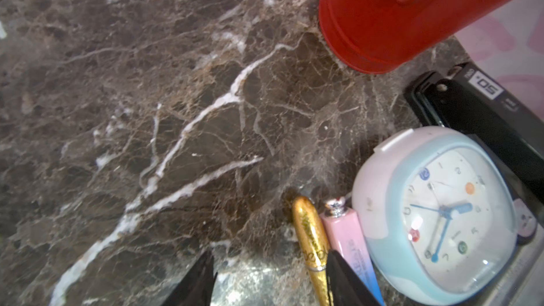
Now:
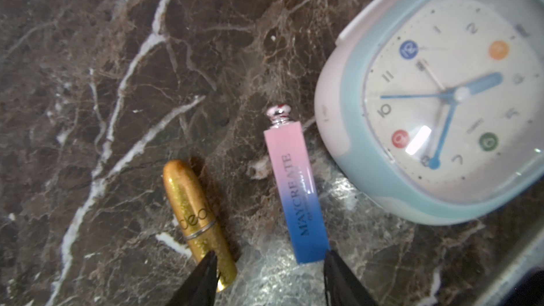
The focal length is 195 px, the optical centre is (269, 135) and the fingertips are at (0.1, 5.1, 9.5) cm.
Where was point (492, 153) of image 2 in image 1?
[464, 256]
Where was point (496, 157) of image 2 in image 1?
[466, 259]
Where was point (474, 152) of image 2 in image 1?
[454, 253]
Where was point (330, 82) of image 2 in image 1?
[377, 182]
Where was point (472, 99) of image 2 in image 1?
[458, 217]
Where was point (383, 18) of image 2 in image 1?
[417, 151]
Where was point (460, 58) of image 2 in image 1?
[451, 187]
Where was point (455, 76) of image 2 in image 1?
[448, 199]
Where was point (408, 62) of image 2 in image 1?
[423, 182]
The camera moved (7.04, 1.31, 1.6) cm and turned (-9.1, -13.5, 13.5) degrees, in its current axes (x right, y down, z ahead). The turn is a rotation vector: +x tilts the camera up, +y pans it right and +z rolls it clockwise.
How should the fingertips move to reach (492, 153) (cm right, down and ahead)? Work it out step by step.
In image 1: (464, 256)
Lens distortion: small
Corrected for the turn = (464, 256) rotated by (9.1, 13.5, -13.5) degrees = (592, 185)
Disparity in x = 592 - 492 = 100 px
Pixels from centre = 592 - 269 = 323 px
Depth = (focal length * move right - pixels from centre * move ahead) / disparity = (195 * 7.04 - 323 * 1.6) / 100 = (1372.8 - 516.8) / 100 = 856 / 100 = 8.6 cm
Right of the camera = (x - centre x) * depth / focal length = (492 - 269) * 8.6 / 195 = 9.8 cm
Down from the camera = (y - centre y) * depth / focal length = (153 - 135) * 8.6 / 195 = 0.8 cm
From the fingertips = (right, down, depth) - fingertips = (9.8, 0.8, 8.6) - (0.1, 5.1, 9.5) = (9.7, -4.3, -0.9) cm
Between the fingers? no
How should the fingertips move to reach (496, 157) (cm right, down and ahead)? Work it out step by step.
In image 1: (466, 259)
Lens distortion: small
Corrected for the turn = (466, 259) rotated by (9.1, 13.5, -13.5) degrees = (596, 188)
Disparity in x = 596 - 496 = 100 px
Pixels from centre = 596 - 269 = 327 px
Depth = (focal length * move right - pixels from centre * move ahead) / disparity = (195 * 7.04 - 327 * 1.6) / 100 = (1372.8 - 523.2) / 100 = 849.6 / 100 = 8.5 cm
Right of the camera = (x - centre x) * depth / focal length = (496 - 269) * 8.5 / 195 = 9.9 cm
Down from the camera = (y - centre y) * depth / focal length = (157 - 135) * 8.5 / 195 = 1.0 cm
From the fingertips = (right, down, depth) - fingertips = (9.9, 1.0, 8.5) - (0.1, 5.1, 9.5) = (9.8, -4.1, -1.0) cm
Between the fingers? no
